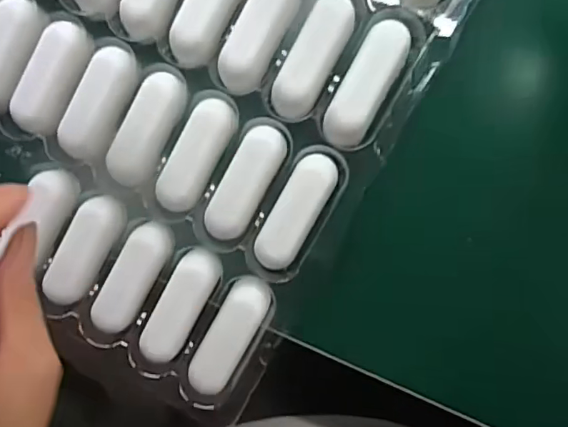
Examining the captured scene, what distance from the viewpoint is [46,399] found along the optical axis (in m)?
0.20

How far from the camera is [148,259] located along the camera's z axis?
26.7 centimetres

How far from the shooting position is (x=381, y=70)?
26.1 centimetres

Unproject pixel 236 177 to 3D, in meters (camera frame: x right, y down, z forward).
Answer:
(-0.027, -0.019, 0.268)

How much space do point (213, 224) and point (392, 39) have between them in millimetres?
126

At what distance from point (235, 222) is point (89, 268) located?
83mm

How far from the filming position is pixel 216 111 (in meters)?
0.27

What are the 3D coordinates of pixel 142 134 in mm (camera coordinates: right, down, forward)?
(-76, -42, 267)

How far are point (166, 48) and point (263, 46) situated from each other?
0.05 m

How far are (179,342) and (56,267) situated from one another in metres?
0.08

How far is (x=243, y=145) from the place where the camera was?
26.7cm

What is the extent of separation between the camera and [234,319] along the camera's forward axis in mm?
272

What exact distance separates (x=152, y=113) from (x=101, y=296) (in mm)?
101

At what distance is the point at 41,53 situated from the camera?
260mm

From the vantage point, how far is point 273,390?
0.40 m

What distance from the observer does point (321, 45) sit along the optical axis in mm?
260

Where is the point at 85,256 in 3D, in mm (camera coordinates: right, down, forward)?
(-107, 23, 266)

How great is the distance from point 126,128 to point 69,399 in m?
0.69
